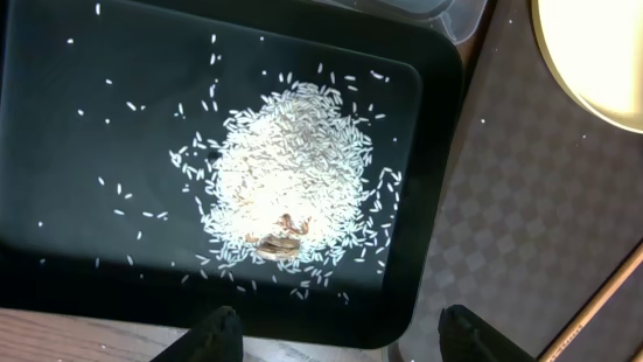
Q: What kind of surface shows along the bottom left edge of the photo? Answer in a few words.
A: A wooden surface
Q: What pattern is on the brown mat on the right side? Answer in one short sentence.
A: The mat has a checkered pattern of lighter and darker squares.
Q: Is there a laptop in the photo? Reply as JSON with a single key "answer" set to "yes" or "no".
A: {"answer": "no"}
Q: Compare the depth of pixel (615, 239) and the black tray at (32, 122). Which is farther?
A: pixel (615, 239)
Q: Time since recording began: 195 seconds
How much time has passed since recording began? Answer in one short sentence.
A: 195 seconds have passed since recording began.
